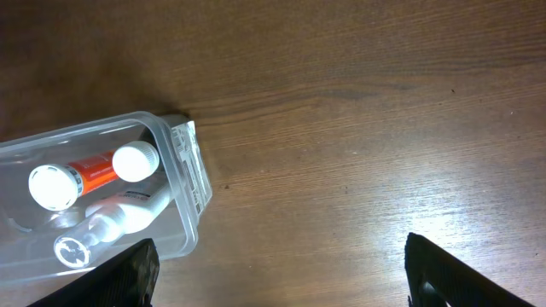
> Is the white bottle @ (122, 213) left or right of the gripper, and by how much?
Just about 128 mm to the left.
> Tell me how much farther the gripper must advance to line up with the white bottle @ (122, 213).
Roughly 120 mm.
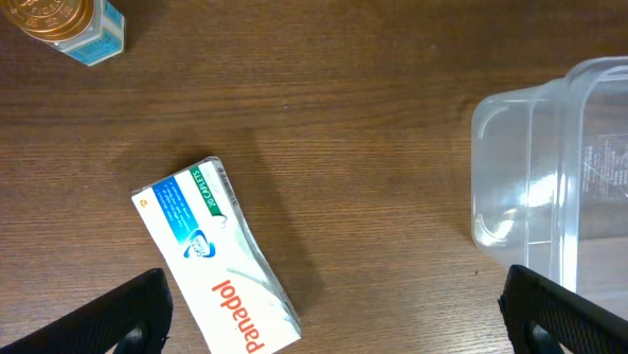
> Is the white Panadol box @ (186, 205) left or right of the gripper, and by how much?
Just about 85 mm to the left.
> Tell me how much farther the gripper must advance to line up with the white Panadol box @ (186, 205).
Roughly 90 mm.
